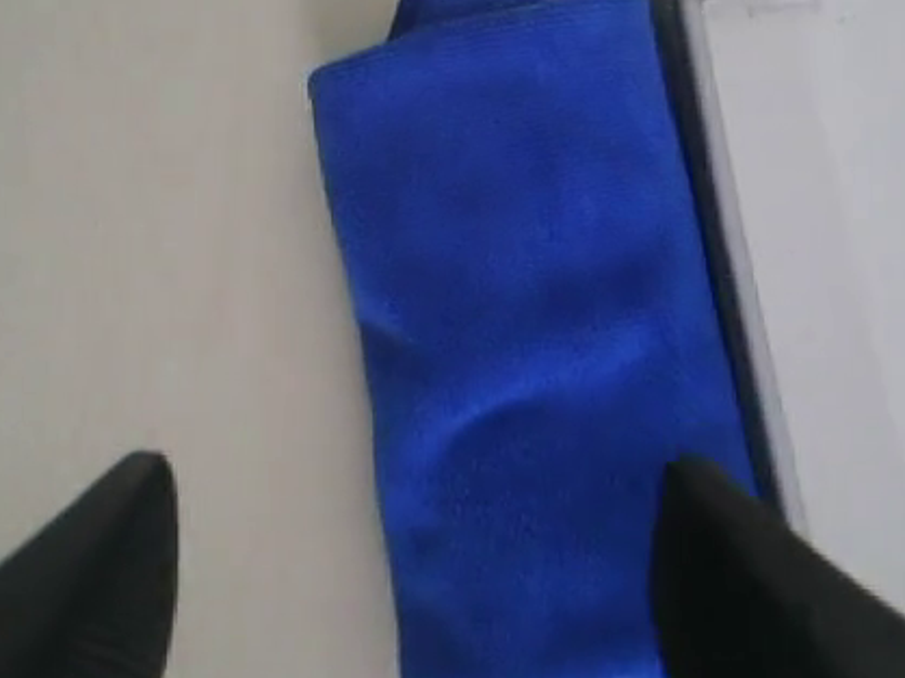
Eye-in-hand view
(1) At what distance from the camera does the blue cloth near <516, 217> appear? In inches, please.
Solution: Depth: 9.3 inches.
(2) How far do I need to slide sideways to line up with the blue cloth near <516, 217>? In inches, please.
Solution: Close to 0.8 inches right.
